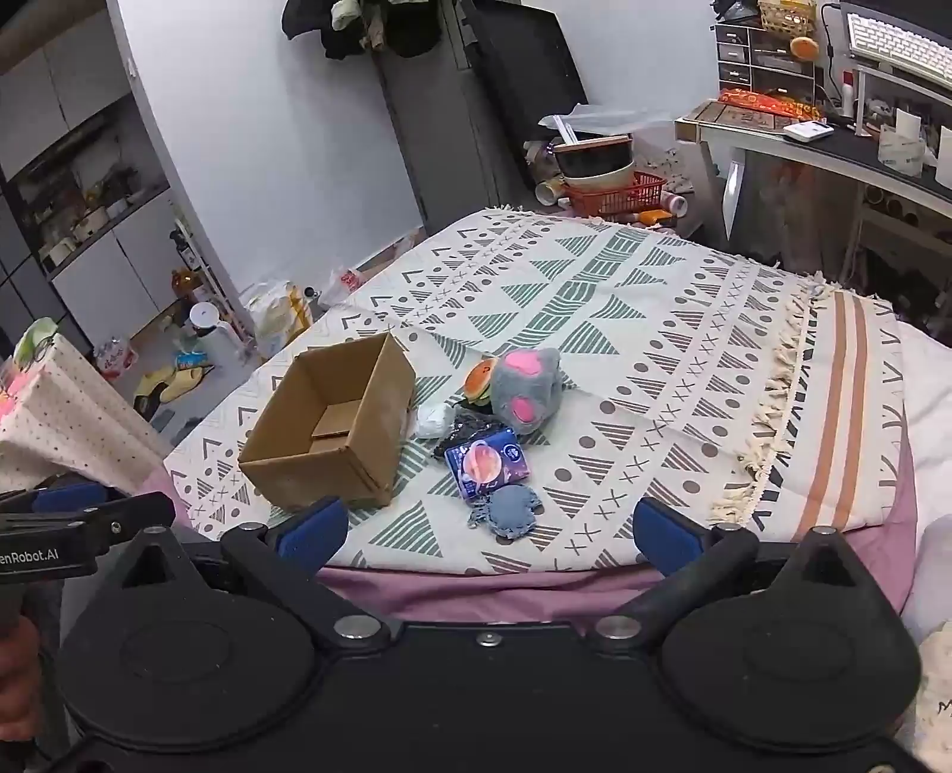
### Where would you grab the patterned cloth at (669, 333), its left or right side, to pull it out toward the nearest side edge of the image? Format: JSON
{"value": "right"}

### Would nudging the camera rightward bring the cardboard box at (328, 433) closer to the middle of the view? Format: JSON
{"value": "no"}

